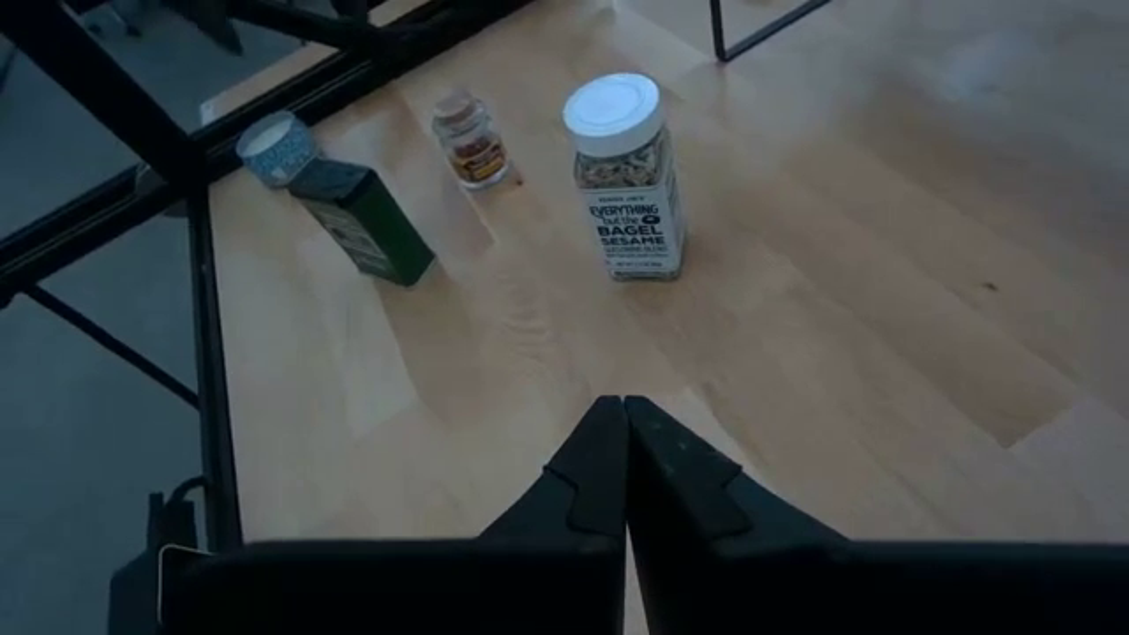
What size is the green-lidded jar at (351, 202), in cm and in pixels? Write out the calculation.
True size ~ 9.5 cm
Edges: (314, 161), (417, 277)
Size in pixels = sqrt((417 - 314)**2 + (277 - 161)**2) = 155 px
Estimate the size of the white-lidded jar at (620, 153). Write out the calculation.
True size ~ 10.8 cm
Edges: (607, 77), (643, 277)
Size in pixels = sqrt((643 - 607)**2 + (277 - 77)**2) = 203 px
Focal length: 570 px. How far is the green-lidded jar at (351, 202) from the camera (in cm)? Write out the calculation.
Depth = focal length * true size / size in pixels = 570 * 9.5 / 155 = 34.9 cm
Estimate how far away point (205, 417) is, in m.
0.378
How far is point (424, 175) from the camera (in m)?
0.461
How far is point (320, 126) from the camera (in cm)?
56.1
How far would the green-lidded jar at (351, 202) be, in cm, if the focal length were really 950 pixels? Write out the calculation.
Depth = focal length * true size / size in pixels = 950 * 9.5 / 155 = 58.2 cm
